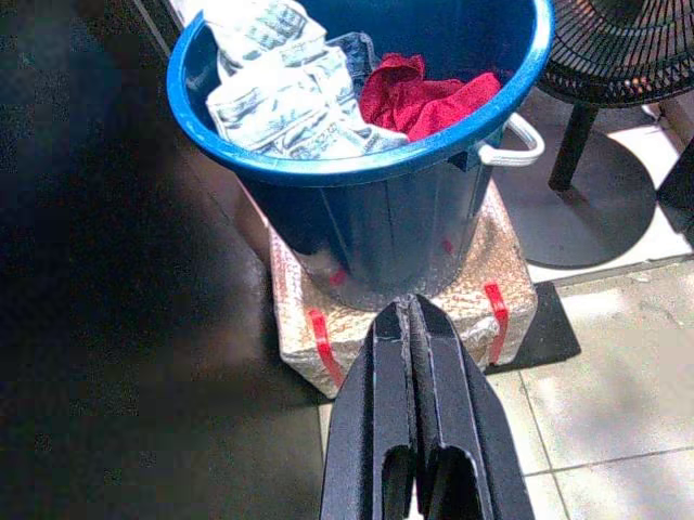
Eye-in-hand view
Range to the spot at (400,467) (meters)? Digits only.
0.072
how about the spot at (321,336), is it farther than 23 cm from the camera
yes
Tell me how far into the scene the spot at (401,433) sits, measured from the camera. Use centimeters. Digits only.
7.0
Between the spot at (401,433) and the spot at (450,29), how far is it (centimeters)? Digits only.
49.0
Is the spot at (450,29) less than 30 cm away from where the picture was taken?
no
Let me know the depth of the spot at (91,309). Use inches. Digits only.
10.6
